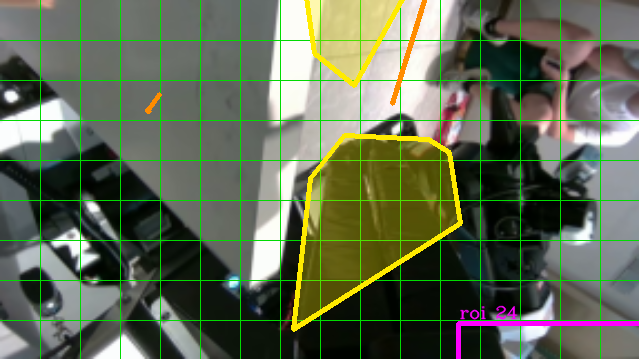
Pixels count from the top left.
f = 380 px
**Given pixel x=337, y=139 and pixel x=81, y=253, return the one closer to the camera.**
Pixel x=81, y=253 is closer to the camera.

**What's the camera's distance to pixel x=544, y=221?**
Roughly 47.0cm from the viewpoint.

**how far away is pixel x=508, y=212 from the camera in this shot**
About 49.8cm from the camera.

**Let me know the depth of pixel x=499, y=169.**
Roughly 47.5cm.

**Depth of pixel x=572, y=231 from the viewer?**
I'd say 43.6cm.

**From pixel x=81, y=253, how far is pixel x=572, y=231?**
The distance is about 81.1cm.

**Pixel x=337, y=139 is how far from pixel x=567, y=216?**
Around 114.8cm.

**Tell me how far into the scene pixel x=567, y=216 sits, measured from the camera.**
Maybe 44.8cm.

